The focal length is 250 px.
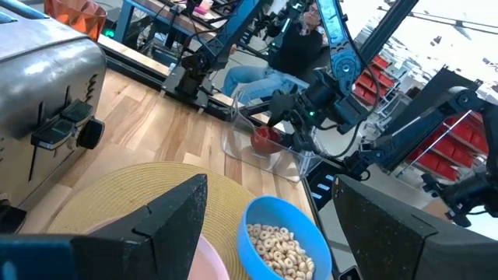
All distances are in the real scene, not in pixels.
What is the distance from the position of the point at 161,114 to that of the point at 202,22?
1366 mm

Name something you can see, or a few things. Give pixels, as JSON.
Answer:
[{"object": "clear plastic bin", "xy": [268, 148]}]

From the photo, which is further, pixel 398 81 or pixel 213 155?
pixel 398 81

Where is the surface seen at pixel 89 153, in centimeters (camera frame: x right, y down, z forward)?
(-25.9, 1.7, 40.1)

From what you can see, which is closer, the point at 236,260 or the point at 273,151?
the point at 236,260

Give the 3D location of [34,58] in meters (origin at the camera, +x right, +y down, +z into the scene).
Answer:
(-0.182, -0.071, 0.211)

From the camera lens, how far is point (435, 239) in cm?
5.7

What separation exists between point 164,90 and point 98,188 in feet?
1.169

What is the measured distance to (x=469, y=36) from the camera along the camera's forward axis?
416.3cm

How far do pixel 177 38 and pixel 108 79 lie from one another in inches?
91.83

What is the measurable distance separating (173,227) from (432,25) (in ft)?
19.042

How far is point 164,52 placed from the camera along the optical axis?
2632 millimetres

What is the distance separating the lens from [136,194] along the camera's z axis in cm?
38.3

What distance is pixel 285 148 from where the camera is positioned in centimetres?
62.7

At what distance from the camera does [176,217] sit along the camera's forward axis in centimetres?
7.1

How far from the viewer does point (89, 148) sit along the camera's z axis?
0.339 metres

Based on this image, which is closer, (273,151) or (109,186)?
(109,186)

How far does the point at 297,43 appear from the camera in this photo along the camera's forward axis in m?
1.793
